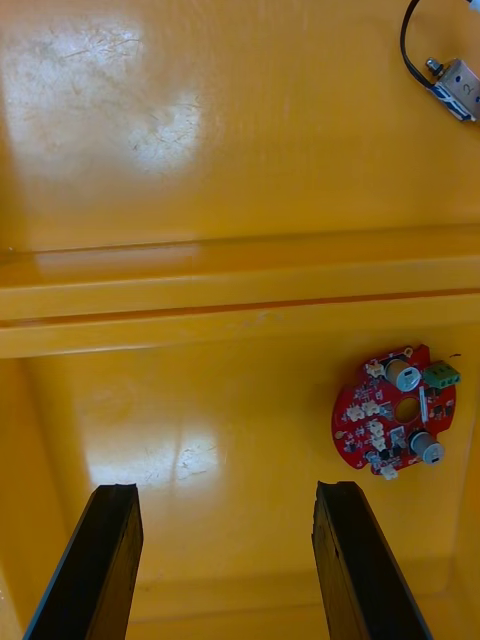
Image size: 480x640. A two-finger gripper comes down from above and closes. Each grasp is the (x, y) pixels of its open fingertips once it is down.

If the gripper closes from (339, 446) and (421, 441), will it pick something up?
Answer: No

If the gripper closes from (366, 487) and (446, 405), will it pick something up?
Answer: Yes

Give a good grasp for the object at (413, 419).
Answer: [[320, 434], [442, 424]]

